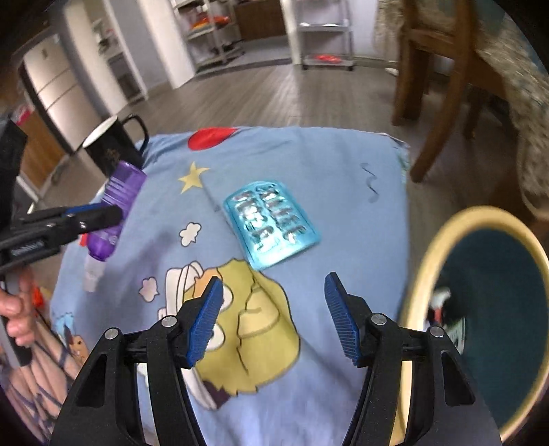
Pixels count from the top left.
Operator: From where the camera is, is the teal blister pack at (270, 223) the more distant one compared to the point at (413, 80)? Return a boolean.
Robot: false
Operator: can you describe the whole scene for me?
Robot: a table or similar surface covered with a cartoon-print cloth sits in the middle of a room with a grey wood-look floor. black gripper fingers reach in from the bottom, and another gripper on the left holds something purple. there's wooden furniture at the upper right and metal shelving in the background.
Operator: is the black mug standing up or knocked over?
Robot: the black mug is standing upright.
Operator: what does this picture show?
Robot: it shows black robot-style grippers over a blue cartoon-print cloth with a shiny teal pack lying on it, a mug at the far corner and a round bin to the right.
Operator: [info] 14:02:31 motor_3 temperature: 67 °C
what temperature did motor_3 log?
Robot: 67 °c
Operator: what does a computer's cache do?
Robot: it keeps recently or often used data close at hand so it can be fetched faster.
